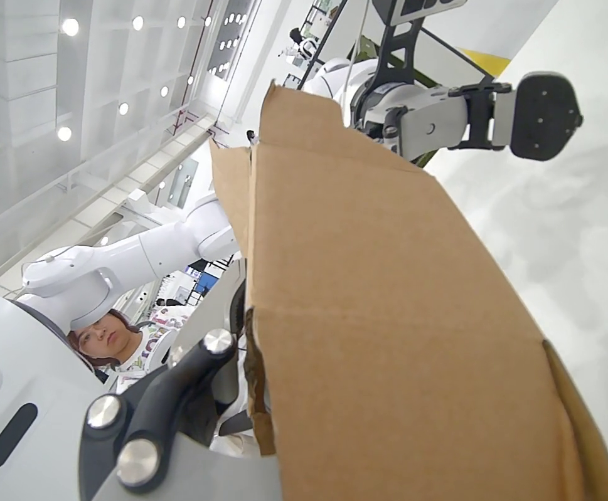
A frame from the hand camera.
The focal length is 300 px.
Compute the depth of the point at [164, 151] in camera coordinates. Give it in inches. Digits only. 222.5
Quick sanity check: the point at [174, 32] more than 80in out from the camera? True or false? True
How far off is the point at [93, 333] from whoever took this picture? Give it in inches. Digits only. 31.0
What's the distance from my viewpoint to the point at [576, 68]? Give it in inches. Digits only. 13.1
